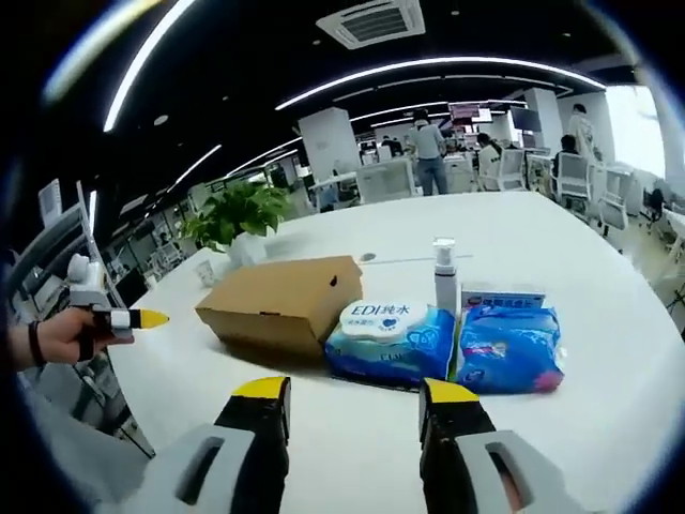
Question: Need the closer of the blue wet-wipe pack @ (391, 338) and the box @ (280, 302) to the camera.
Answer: the blue wet-wipe pack

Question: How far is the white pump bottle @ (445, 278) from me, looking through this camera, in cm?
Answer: 27.1 cm

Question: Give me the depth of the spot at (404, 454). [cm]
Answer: 16.5 cm

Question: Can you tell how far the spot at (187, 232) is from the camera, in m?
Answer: 0.611 m

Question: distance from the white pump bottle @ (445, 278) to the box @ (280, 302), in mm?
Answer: 220 mm

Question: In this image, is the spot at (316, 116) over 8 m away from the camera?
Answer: no

